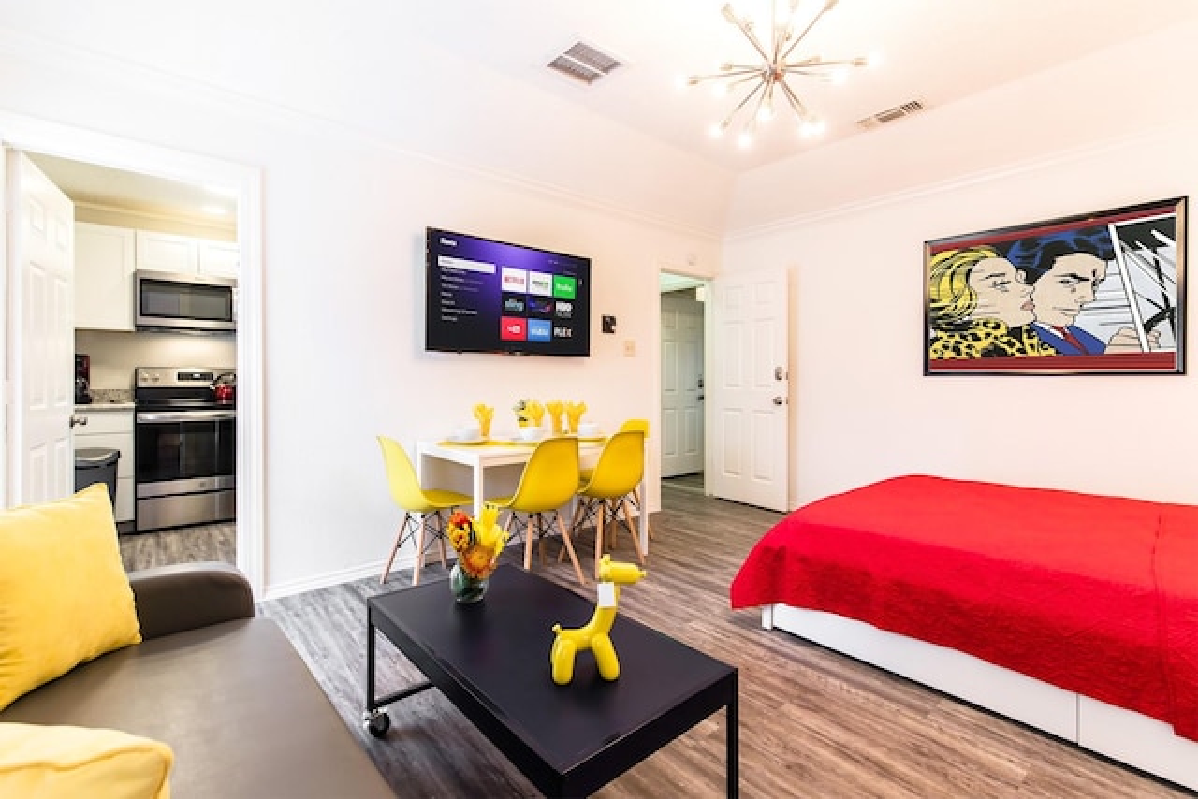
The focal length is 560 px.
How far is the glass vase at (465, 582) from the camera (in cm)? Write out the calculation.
Edge pixels: (459, 563), (459, 603)
Real size ~ 12.5 cm
Size in the image = 603 - 563 = 40 px
Distance = focal length * real size / size in the image = 560 * 12.5 / 40 = 175.0 cm
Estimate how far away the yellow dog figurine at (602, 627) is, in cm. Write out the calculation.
Edge pixels: (603, 555), (570, 682)
Real size ~ 31.3 cm
Size in the image = sqrt((603 - 570)**2 + (682 - 555)**2) = 131 px
Distance = focal length * real size / size in the image = 560 * 31.3 / 131 = 133.8 cm
